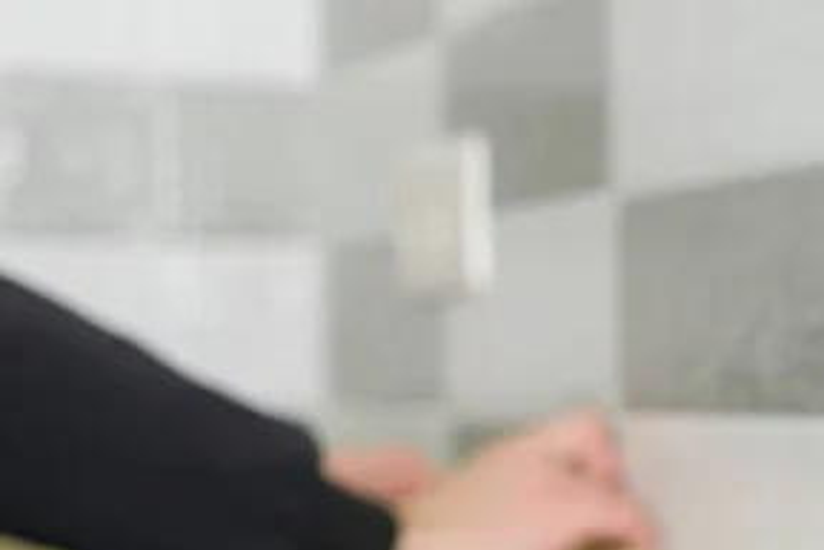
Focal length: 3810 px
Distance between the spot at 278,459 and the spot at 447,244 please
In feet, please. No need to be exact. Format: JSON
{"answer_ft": 1}
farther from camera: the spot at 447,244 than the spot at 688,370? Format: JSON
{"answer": true}
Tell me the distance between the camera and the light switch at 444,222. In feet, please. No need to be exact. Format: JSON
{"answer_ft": 6}
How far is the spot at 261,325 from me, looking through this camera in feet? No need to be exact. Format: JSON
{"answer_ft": 6}
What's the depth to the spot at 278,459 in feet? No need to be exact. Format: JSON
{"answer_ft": 5}
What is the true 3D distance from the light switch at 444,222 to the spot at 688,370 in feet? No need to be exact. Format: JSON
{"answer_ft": 1}
